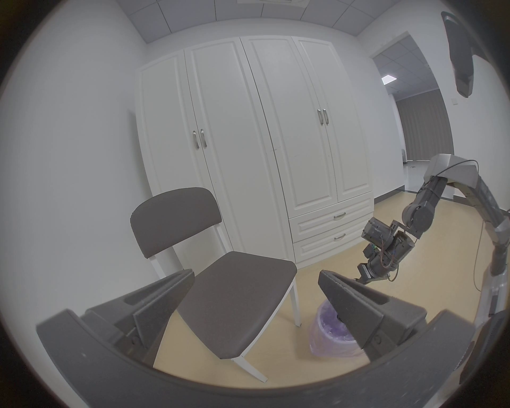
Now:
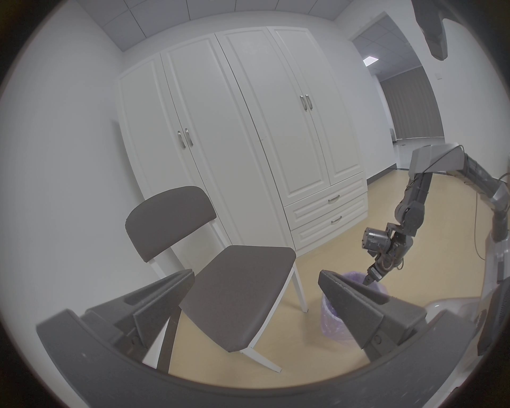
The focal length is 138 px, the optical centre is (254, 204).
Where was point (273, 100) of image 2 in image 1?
[290, 112]
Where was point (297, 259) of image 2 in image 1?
[297, 271]
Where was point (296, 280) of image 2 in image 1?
[293, 292]
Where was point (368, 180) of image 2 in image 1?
[375, 199]
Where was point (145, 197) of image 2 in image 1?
[153, 193]
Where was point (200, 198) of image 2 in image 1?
[208, 200]
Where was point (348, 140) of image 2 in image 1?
[360, 159]
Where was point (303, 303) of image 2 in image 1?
[297, 317]
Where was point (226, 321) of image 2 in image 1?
[220, 328]
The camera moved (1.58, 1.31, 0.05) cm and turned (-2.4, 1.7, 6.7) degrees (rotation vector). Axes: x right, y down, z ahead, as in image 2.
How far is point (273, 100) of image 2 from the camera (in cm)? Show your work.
Same point in image 1: (290, 112)
Lens distortion: too large to triangulate
Estimated depth ≈ 71.9 cm
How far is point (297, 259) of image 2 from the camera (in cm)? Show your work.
Same point in image 1: (297, 271)
Lens distortion: too large to triangulate
Estimated depth ≈ 100.8 cm
